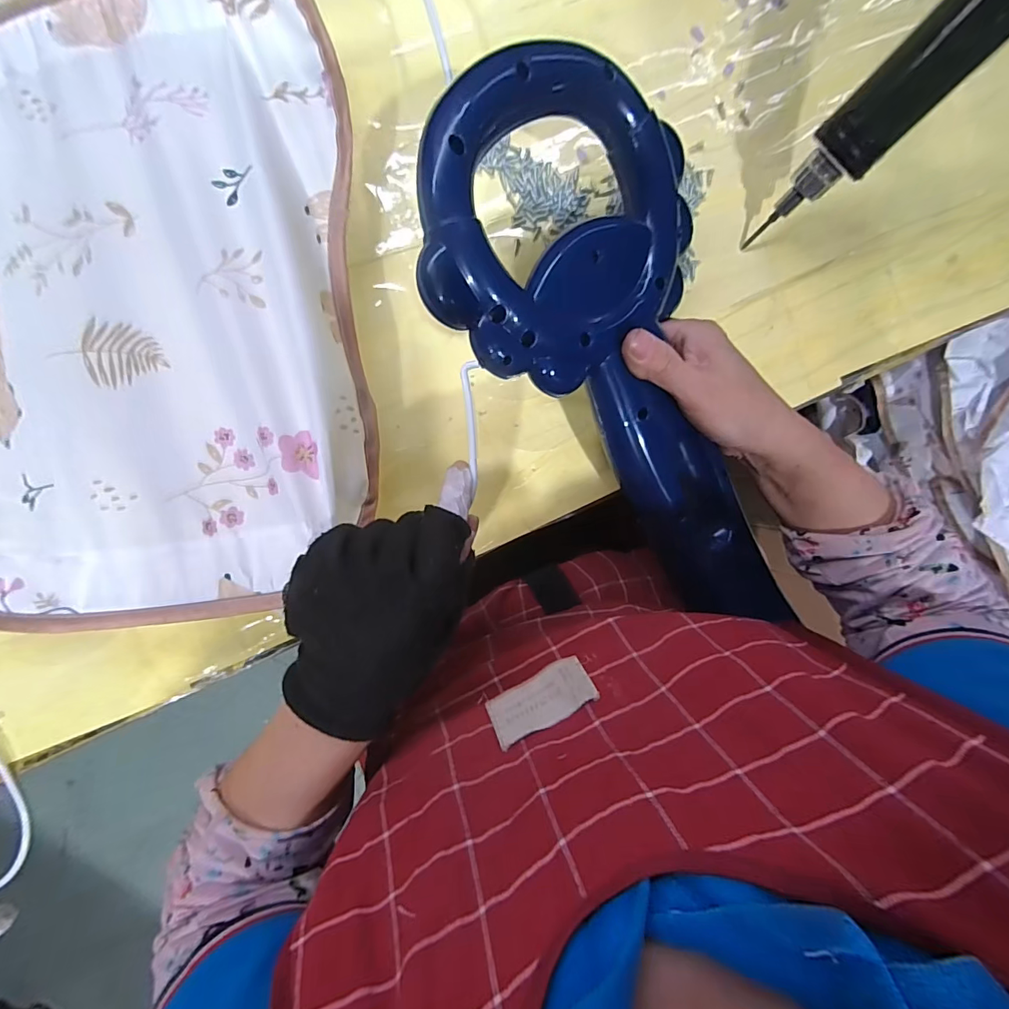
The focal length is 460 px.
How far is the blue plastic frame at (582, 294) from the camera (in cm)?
29.9
